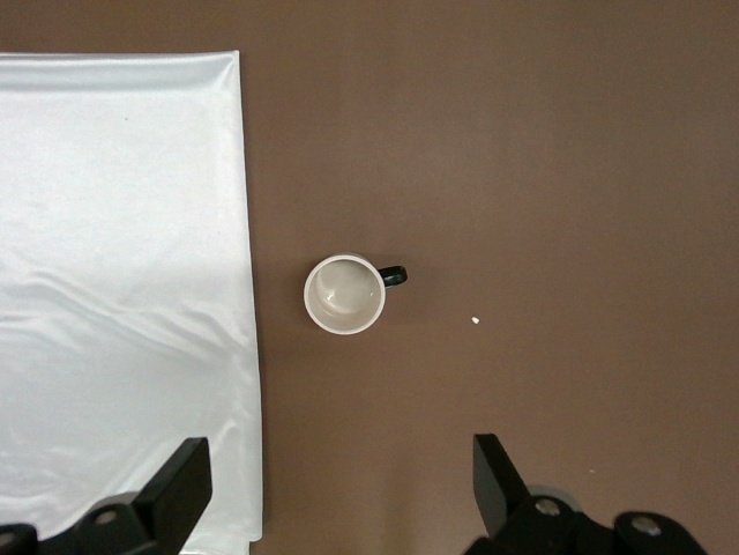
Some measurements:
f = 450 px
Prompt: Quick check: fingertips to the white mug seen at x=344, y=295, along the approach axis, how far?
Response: 0.437 m.

